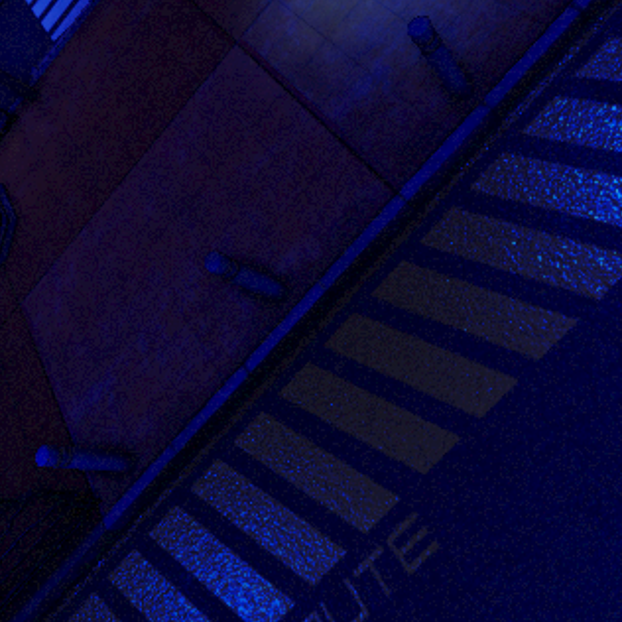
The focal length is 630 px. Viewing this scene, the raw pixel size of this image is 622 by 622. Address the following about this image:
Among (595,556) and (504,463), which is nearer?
(595,556)

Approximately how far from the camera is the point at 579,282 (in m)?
5.31

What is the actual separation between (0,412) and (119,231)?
3.02 meters

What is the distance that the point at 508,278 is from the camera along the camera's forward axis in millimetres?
5697

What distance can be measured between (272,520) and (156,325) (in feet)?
9.40

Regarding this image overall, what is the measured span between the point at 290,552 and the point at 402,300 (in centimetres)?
269

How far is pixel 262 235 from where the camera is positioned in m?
7.39

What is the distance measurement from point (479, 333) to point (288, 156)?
3265mm

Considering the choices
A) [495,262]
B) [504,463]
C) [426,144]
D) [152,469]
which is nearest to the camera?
[504,463]

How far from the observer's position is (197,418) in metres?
7.20

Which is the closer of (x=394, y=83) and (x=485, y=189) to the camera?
(x=485, y=189)

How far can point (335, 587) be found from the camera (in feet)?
19.4

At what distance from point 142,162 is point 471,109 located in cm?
493

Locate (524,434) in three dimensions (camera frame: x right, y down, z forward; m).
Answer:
(1.84, 1.04, 5.26)

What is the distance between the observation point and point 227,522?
6.83 meters

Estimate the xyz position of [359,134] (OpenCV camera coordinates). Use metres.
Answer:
(0.57, -1.98, 6.96)

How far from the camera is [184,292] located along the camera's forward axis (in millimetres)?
7887

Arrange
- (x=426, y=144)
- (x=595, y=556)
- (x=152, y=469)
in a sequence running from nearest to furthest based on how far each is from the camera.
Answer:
(x=595, y=556), (x=426, y=144), (x=152, y=469)

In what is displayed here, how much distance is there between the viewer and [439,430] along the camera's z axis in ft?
18.8

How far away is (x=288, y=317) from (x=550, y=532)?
3.32 metres

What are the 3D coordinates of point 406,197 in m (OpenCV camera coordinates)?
(1.00, -1.17, 6.36)

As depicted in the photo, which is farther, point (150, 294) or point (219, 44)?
point (219, 44)

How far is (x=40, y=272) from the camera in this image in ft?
32.1
